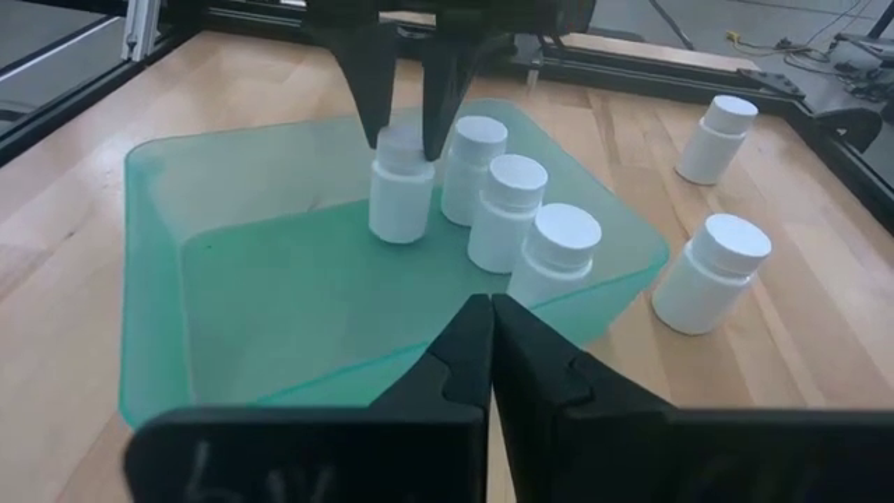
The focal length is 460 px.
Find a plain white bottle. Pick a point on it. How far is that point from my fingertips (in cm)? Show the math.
Where the fingertips would meet: pixel (489, 330), depth ≈ 10.9 cm
Plain white bottle: pixel (713, 271), depth ≈ 25.7 cm
Forward = object depth − fingertip depth = 25.7 − 10.9 = 14.8 cm
Right of the fingertips ≈ 14.1 cm
Down from the fingertips ≈ -0.8 cm
Total distance = √(forward² + right² + down²) = √(14.8² + 14.1² + (-0.8)²) = 20.5 cm
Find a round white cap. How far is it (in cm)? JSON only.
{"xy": [731, 245], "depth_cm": 24.7}
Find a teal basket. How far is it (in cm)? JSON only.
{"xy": [287, 312], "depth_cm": 26.6}
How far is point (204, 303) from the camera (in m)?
0.263
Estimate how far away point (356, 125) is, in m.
0.308
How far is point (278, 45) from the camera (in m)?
0.542
